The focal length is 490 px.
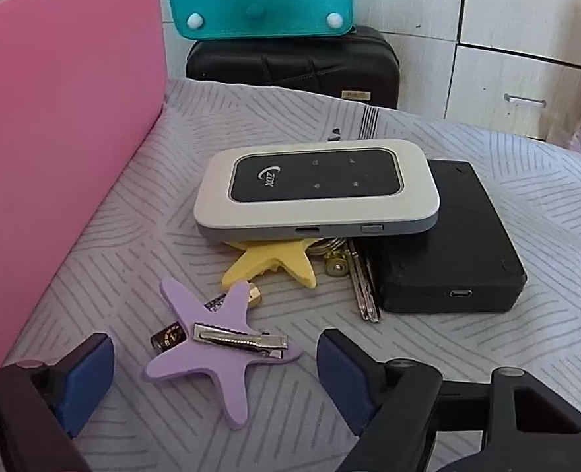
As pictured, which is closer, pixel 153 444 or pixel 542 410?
pixel 542 410

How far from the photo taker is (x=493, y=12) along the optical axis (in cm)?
85.1

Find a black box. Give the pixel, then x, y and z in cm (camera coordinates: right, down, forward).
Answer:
[451, 264], at (6.2, 1.1, 18.2)

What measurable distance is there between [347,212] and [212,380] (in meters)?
0.08

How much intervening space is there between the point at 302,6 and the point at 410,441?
769 millimetres

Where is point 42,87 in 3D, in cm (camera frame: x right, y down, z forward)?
(-8.7, -5.4, 15.4)

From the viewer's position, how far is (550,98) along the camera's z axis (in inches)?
37.39

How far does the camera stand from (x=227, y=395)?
14.8cm

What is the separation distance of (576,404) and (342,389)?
10.7 centimetres

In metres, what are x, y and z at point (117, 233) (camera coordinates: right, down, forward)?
(-0.076, -0.001, 0.207)

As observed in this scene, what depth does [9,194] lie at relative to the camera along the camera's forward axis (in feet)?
0.47

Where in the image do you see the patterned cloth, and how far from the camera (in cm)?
(550, 337), 17.7 cm

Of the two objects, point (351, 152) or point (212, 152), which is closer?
point (351, 152)

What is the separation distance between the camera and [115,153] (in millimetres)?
229

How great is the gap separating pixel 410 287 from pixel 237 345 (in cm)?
6.6

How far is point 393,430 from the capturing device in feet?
0.24

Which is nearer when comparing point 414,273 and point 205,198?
point 414,273

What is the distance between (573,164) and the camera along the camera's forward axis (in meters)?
0.28

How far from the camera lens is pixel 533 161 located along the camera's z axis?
278 millimetres
